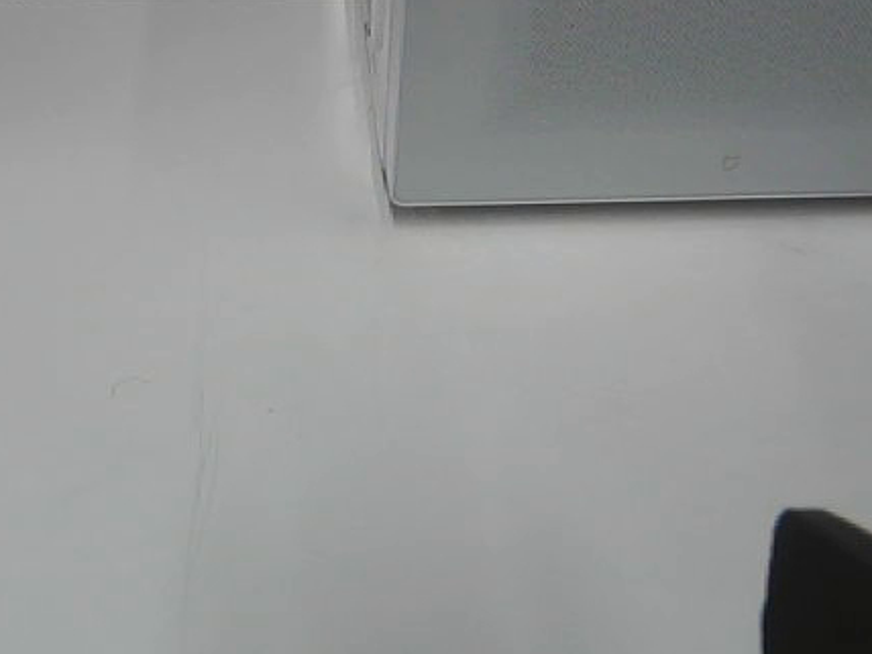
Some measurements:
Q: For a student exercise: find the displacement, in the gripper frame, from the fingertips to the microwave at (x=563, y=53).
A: 10.0 centimetres right, then 3.6 centimetres up, then 39.4 centimetres forward
